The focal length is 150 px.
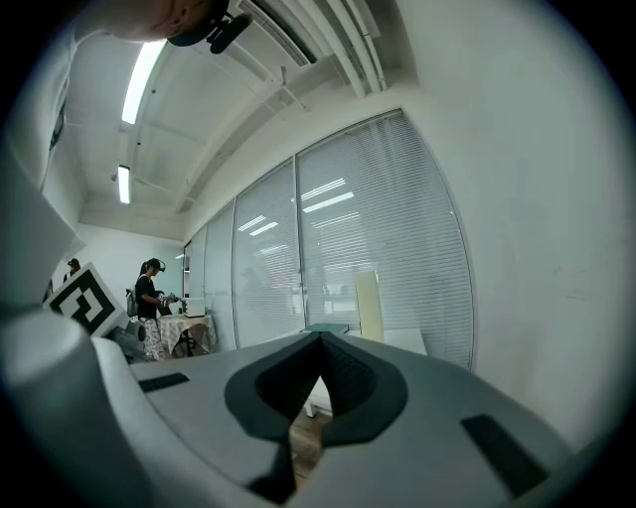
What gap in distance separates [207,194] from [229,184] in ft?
4.314

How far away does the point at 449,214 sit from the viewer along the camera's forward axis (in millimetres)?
681

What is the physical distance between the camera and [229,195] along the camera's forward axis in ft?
7.069

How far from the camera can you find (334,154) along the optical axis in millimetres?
1154

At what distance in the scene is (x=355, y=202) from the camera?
100.4cm

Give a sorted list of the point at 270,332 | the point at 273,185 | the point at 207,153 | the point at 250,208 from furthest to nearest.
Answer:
the point at 207,153, the point at 250,208, the point at 273,185, the point at 270,332

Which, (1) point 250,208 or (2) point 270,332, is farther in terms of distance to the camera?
(1) point 250,208

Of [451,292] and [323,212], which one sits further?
[323,212]

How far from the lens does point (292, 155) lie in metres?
1.406

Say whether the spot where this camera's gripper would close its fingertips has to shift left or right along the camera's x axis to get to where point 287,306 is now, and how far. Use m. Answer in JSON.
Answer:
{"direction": "left", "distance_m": 0.256}

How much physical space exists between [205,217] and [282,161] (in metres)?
2.411

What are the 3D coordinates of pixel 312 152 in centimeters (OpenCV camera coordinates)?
(-6.7, -101.5, 129.8)

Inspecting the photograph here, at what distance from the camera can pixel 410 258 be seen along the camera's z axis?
78.2 cm

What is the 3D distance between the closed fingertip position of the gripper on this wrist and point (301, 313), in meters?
1.090

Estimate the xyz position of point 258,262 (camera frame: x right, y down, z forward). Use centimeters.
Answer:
(-62.2, 6.5, 148.5)

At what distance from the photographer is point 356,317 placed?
35.57 inches

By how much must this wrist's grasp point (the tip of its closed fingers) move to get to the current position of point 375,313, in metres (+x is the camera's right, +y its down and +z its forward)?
(0.158, 0.102, 0.274)

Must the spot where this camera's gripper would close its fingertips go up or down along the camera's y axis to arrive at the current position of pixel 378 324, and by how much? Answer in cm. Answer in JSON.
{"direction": "down", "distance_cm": 13.4}

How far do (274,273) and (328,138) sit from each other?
136.2 cm

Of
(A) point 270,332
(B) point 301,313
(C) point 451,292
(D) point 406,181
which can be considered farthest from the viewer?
(A) point 270,332

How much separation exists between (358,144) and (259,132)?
6.525ft

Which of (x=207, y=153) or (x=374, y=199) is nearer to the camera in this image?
(x=374, y=199)

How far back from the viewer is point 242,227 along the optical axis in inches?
69.38

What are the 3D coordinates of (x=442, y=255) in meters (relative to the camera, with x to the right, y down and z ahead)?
(0.673, -0.004, 0.689)

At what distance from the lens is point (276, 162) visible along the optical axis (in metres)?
1.538

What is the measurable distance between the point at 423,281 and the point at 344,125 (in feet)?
4.652

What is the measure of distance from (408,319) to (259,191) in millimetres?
1915
